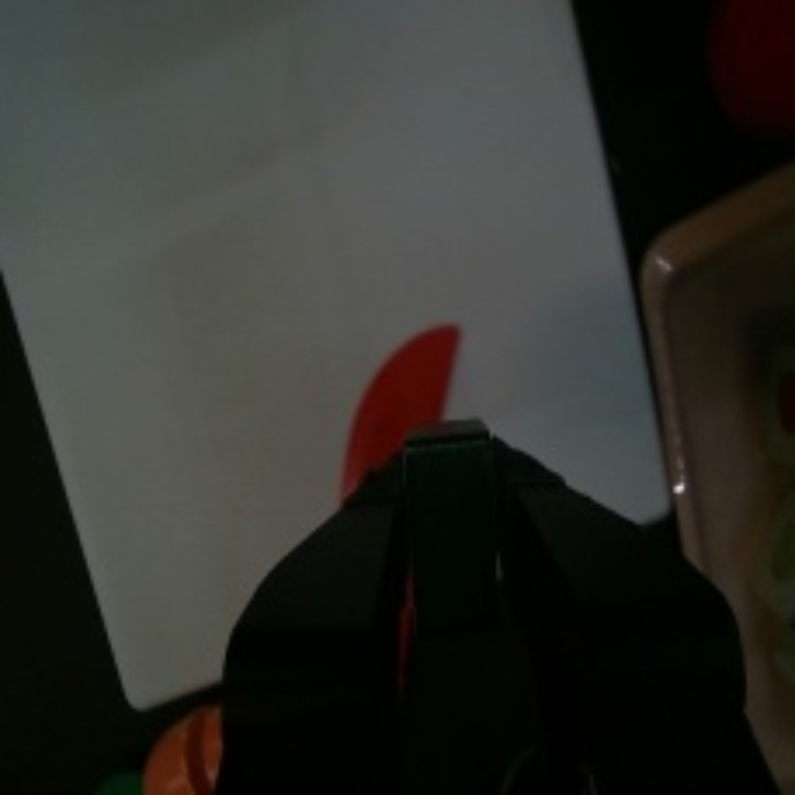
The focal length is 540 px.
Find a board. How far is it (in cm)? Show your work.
Pixel: (255, 213)
Edge pixels: (25, 346), (615, 218)
Size in the image = sqrt((615 - 25)^2 + (346 - 218)^2) = 604 px
Actual size: about 28.3 cm
Distance from the camera = focal length * actual size / size in the image = 540 * 28.3 / 604 = 25.3 cm
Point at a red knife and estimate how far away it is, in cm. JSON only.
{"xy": [400, 404], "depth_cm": 25.1}
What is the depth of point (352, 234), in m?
0.247
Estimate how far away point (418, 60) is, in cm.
23.8
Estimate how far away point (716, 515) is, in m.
0.244
